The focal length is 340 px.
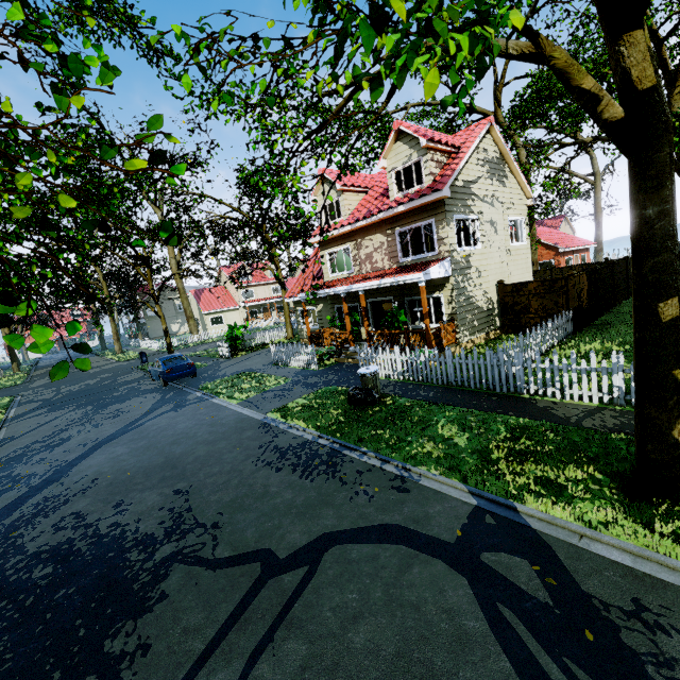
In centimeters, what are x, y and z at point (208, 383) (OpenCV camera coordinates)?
(-640, 210, 1658)

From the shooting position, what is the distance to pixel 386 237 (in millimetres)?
15492

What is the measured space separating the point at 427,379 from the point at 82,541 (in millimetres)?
9381

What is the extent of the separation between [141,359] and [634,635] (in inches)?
1136

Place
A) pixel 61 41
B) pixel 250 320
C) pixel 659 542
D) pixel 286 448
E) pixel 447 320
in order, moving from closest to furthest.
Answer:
pixel 61 41 < pixel 659 542 < pixel 286 448 < pixel 447 320 < pixel 250 320

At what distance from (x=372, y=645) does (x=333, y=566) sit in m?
1.14

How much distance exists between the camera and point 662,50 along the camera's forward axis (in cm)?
1541

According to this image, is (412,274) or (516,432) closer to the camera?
(516,432)

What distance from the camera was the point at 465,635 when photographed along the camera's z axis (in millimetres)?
3371

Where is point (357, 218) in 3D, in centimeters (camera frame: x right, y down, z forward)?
(82, -567, 1586)

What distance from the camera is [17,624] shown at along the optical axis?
173 inches

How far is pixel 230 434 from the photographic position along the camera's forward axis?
9.77 meters

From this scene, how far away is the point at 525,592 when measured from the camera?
3.71 metres

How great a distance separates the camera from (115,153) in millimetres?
2232

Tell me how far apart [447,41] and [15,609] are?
7747 millimetres

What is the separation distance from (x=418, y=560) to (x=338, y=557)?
106cm

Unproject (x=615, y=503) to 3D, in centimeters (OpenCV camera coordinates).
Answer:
(383, 226, 472)

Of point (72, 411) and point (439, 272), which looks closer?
point (439, 272)

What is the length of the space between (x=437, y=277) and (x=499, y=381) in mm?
5649

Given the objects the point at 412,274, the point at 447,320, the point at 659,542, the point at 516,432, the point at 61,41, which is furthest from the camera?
the point at 447,320

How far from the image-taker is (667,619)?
3.23 meters

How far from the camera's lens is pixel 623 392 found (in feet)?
23.7

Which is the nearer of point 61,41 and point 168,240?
point 168,240
